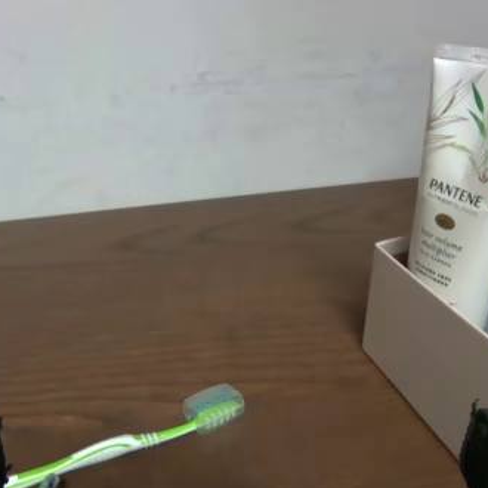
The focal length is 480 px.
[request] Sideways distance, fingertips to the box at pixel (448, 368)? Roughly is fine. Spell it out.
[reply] right five inches
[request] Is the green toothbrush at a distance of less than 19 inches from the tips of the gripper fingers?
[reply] yes
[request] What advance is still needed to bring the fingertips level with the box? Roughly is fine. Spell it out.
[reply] six inches
